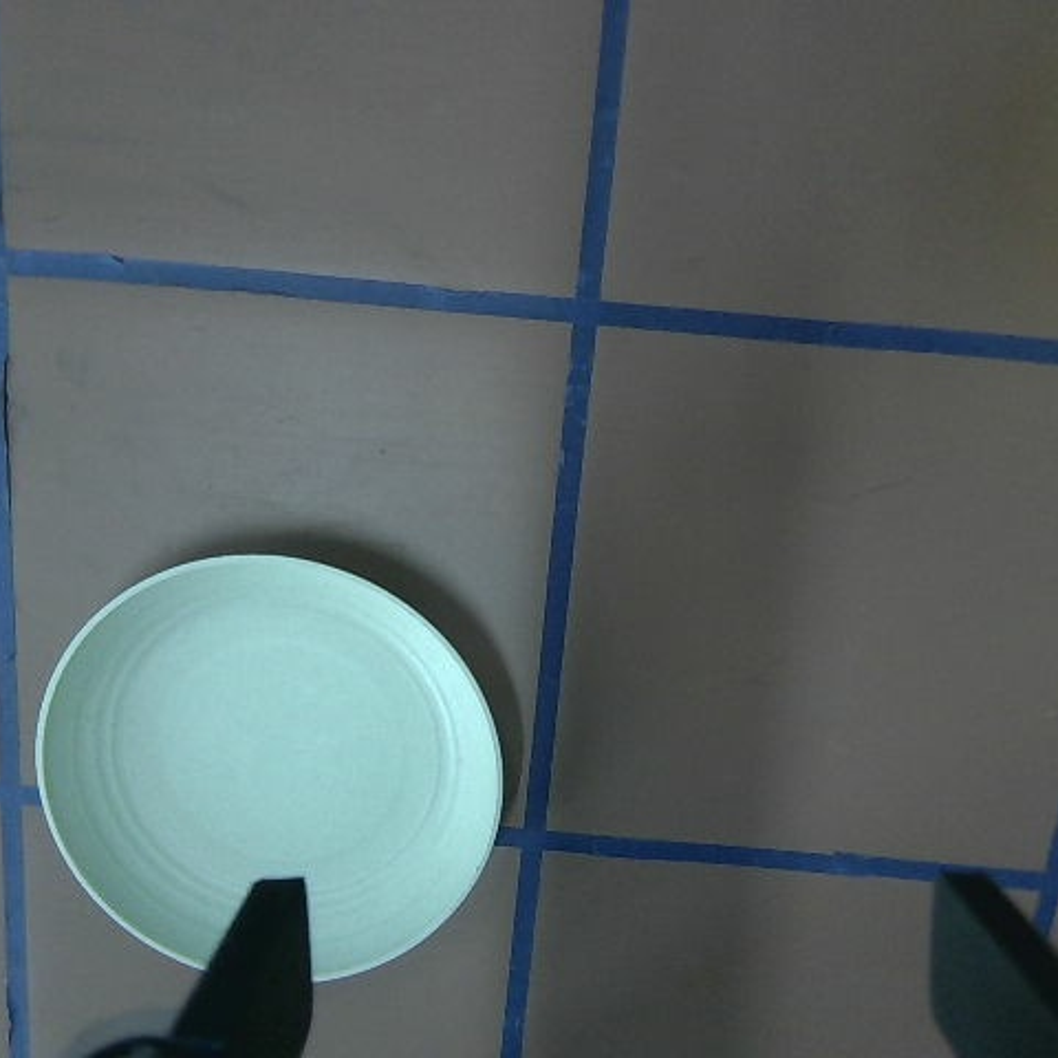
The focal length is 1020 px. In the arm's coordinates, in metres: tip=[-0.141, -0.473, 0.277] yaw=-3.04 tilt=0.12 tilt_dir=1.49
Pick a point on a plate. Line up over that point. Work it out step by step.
Plate: pixel (256, 715)
Spot straight below the gripper: (578, 522)
Error right in the image ~ -0.142 m
Error up in the image ~ -0.086 m
Image right, in the arm's axes = (cos(yaw), sin(yaw)) = (cos(-3.04), sin(-3.04)) = (-0.995, -0.101)
Image up, in the arm's axes = (-sin(yaw), cos(yaw)) = (0.101, -0.995)
Move = error right * image right + error up * image up = -0.142 * (-0.995, -0.101) + (-0.086) * (0.101, -0.995) = (0.133, 0.100) m
Goal = tip + move = (-0.141, -0.473) + (0.133, 0.100) = (-0.008, -0.373) m
Distance to move = sqrt(0.133**2 + 0.100**2) = 0.166 m
Lined up before the move (within 0.02 m)? 0.166 >= 0.02, so no
